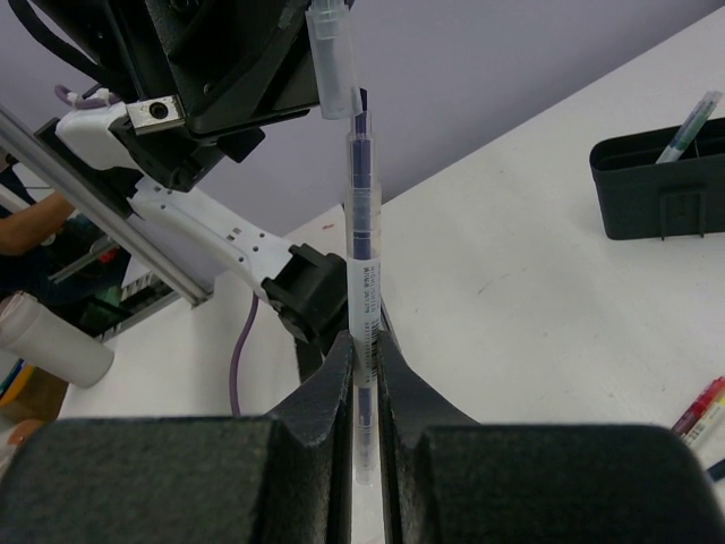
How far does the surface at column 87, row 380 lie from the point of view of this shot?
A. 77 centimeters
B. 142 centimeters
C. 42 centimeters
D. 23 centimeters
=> A.
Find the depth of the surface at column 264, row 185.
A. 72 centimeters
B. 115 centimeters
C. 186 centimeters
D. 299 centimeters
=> A.
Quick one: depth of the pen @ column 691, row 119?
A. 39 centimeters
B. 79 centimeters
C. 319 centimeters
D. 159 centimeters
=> A.
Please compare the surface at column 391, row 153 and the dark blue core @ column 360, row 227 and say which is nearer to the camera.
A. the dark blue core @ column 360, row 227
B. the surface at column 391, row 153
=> A.
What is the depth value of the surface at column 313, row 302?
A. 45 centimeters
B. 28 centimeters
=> A.
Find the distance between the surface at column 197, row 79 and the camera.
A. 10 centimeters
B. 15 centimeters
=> B.
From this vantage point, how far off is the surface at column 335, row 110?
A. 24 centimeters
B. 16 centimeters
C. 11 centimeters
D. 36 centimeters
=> C.
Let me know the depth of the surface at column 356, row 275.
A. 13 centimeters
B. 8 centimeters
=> A.
